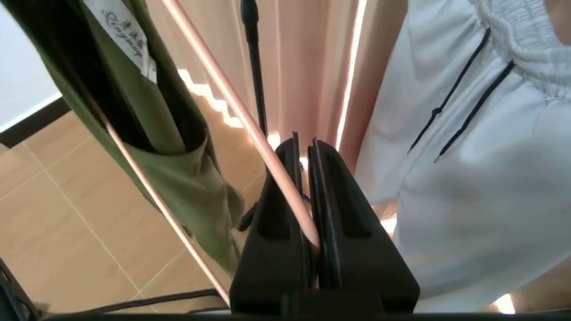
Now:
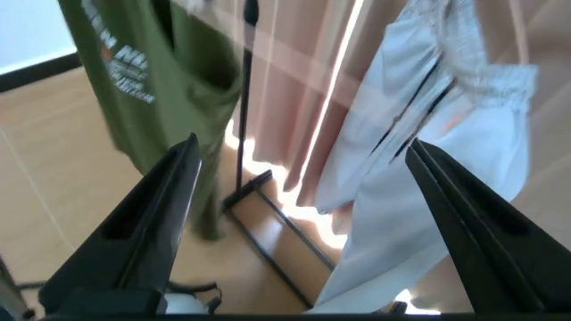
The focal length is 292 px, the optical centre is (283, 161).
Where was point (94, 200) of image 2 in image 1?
[136, 220]
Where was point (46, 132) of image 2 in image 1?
[81, 161]
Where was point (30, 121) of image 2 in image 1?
[65, 153]
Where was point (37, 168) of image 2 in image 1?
[80, 198]
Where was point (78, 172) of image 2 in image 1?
[116, 195]
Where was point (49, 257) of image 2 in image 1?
[108, 280]
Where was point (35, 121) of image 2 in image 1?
[69, 153]
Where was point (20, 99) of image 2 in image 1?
[51, 133]
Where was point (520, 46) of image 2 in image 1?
out of view
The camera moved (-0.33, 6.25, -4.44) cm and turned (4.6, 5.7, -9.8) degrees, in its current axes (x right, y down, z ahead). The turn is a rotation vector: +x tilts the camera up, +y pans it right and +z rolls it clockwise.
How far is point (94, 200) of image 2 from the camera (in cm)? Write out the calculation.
Match in image 1: (136, 220)
Lens distortion: small
Corrected for the turn = (136, 220) rotated by (-4.6, -5.7, 9.8) degrees = (84, 218)
Parallax in y = 218 - 200 = 18 px
Pixels from centre = 218 - 161 = 57 px
Depth = (focal length × move down - pixels from centre × move ahead) / parallax = (292 × 6.25 - 57 × (-4.44)) / 18 = (1825 - (-253.08)) / 18 = 2078.08 / 18 = 115.4 cm
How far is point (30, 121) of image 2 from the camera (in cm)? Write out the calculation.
Match in image 1: (65, 153)
Lens distortion: small
Corrected for the turn = (65, 153) rotated by (-4.6, -5.7, 9.8) degrees = (20, 134)
Parallax in y = 134 - 121 = 13 px
Pixels from centre = 134 - 161 = -27 px
Depth = (focal length × move down - pixels from centre × move ahead) / parallax = (292 × 6.25 - (-27) × (-4.44)) / 13 = (1825 - 119.88) / 13 = 1705.12 / 13 = 131.2 cm
